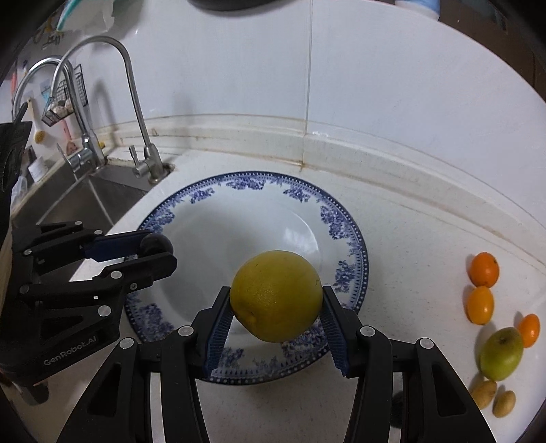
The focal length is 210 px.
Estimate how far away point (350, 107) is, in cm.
21.1
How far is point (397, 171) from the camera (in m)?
0.23
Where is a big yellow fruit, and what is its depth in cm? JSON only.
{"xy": [275, 294], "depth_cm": 9.3}
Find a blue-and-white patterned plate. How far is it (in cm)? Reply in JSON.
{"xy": [226, 219], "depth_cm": 20.5}
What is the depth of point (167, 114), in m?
0.31
